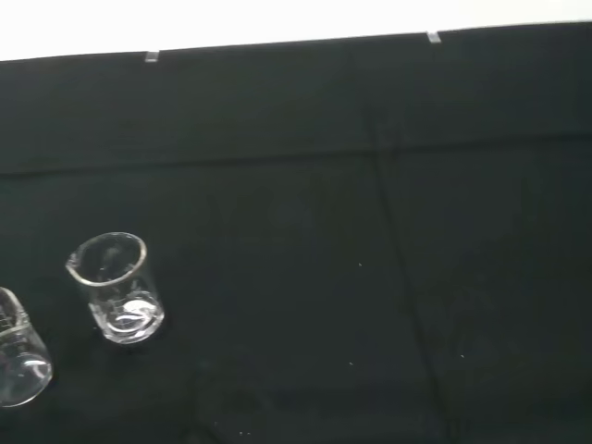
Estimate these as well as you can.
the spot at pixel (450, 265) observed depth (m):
0.637
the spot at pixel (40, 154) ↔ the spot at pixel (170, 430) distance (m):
0.482
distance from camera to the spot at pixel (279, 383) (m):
0.537
